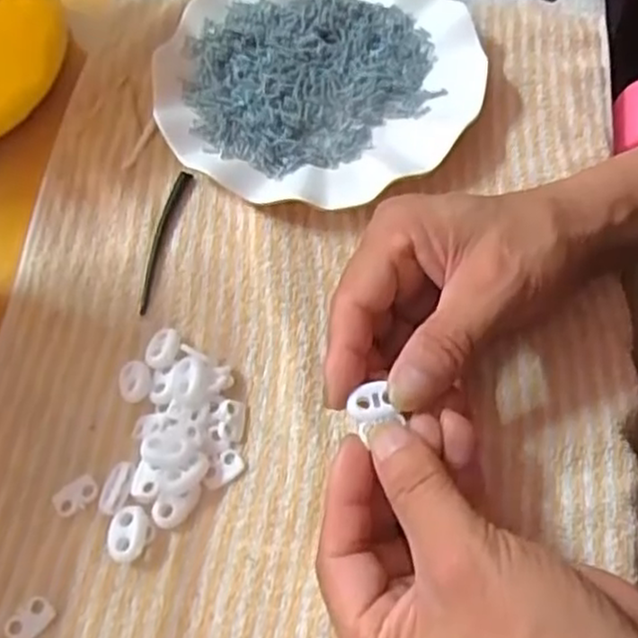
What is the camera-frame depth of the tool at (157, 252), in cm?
37.3
